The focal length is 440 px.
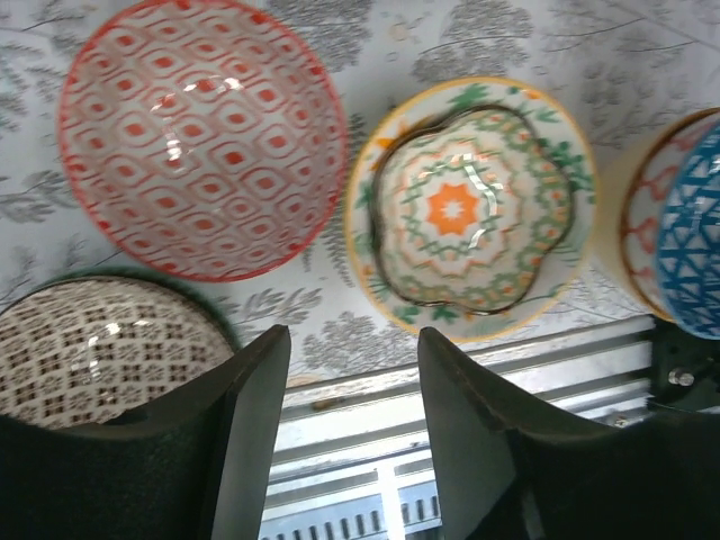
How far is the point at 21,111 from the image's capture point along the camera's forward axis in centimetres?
21.9

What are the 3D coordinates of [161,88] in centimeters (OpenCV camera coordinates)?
(-9.7, -9.0, 20.9)

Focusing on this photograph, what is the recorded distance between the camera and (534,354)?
29.8cm

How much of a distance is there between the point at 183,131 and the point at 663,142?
237 mm

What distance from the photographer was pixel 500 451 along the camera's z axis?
6.1 centimetres

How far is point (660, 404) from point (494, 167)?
23.3 cm

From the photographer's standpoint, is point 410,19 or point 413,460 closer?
point 410,19

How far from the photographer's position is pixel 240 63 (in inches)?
8.21

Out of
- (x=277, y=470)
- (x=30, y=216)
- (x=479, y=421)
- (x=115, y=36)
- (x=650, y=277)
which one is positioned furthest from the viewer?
(x=277, y=470)

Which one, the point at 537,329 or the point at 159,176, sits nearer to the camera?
the point at 159,176

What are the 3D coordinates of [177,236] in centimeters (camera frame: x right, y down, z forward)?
(-9.2, -1.9, 21.5)

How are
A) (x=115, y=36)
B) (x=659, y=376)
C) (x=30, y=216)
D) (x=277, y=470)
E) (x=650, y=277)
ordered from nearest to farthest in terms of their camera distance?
(x=115, y=36), (x=650, y=277), (x=30, y=216), (x=277, y=470), (x=659, y=376)

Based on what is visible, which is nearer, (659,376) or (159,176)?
(159,176)

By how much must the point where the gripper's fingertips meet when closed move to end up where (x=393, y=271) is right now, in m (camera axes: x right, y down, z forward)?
(0.018, -0.020, 0.064)

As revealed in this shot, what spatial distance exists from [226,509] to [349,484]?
9.50 inches

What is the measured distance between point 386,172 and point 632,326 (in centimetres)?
22.6

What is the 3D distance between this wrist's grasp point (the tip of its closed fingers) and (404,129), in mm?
97

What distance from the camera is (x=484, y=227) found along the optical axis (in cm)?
23.9

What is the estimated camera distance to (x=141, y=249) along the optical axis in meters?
0.192

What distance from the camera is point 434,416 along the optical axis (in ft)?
0.367

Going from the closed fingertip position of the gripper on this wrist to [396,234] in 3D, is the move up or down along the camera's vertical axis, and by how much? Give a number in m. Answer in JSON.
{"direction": "up", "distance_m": 0.040}

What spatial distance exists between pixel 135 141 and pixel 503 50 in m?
0.207

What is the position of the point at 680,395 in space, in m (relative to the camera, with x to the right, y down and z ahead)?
(0.233, 0.088, 0.317)

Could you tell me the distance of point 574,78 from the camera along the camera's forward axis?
0.262m

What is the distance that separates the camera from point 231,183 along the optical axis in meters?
0.233

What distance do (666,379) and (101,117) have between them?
38.6 cm

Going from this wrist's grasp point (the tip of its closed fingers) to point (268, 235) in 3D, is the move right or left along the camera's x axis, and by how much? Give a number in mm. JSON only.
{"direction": "left", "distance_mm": 44}
